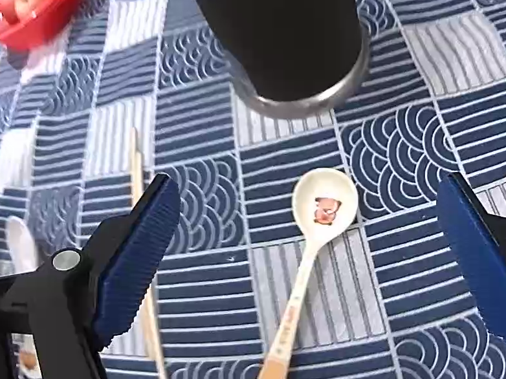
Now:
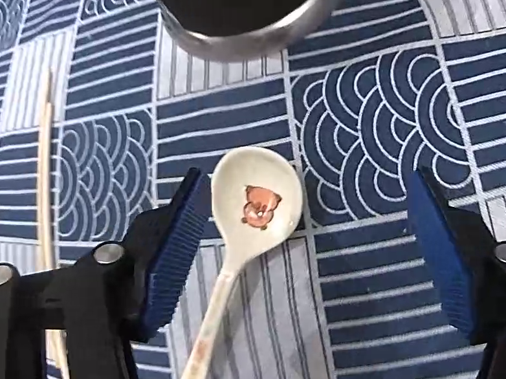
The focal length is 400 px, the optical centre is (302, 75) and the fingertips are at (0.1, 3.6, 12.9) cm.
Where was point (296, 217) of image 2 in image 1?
[352, 215]
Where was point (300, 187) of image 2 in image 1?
[354, 195]
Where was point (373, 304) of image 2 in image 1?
[409, 267]
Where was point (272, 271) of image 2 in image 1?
[337, 253]
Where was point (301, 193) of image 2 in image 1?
[354, 199]
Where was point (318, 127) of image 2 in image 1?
[360, 157]
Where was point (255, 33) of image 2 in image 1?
[312, 99]
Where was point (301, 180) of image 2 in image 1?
[353, 190]
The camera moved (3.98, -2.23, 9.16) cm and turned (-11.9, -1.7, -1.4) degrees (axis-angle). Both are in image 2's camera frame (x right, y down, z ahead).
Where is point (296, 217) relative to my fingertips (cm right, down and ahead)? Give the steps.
In image 1: (352, 215)
Lens distortion: small
With the camera's turn undone = (352, 215) rotated by (11.9, 1.7, 1.4) degrees = (359, 128)
Disparity in y = 128 - 217 = -89 px
Pixels from centre = 128 - 75 = 53 px
Depth = (focal length · move down - pixels from centre · move ahead) / disparity = (400 · (-2.23) - 53 · 9.16) / (-89) = (-892 - 485.48) / (-89) = -1377.48 / (-89) = 15.5 cm
Right of the camera ≈ -0.3 cm
Down from the camera ≈ 5.8 cm
Offset = (right, down, depth) - fingertips = (-0.3, 5.8, 15.5) - (0.1, 3.6, 12.9) = (-0.4, 2.2, 2.6) cm
Is that point where the fingertips would close? no
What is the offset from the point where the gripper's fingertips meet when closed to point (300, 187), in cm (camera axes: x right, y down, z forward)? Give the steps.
In image 1: (354, 195)
Lens distortion: small
With the camera's turn undone = (354, 195) rotated by (11.9, 1.7, 1.4) degrees = (362, 110)
Disparity in y = 110 - 187 = -77 px
Pixels from centre = 110 - 75 = 35 px
Depth = (focal length · move down - pixels from centre · move ahead) / disparity = (400 · (-2.23) - 35 · 9.16) / (-77) = (-892 - 320.6) / (-77) = -1212.6 / (-77) = 15.7 cm
Right of the camera = (x - centre x) · depth / focal length = (300 - 302) · 15.7 / 400 = -0.1 cm
Down from the camera = (y - centre y) · depth / focal length = (187 - 75) · 15.7 / 400 = 4.4 cm
Offset = (right, down, depth) - fingertips = (-0.1, 4.4, 15.7) - (0.1, 3.6, 12.9) = (-0.2, 0.8, 2.8) cm
Is that point where the fingertips would close? no
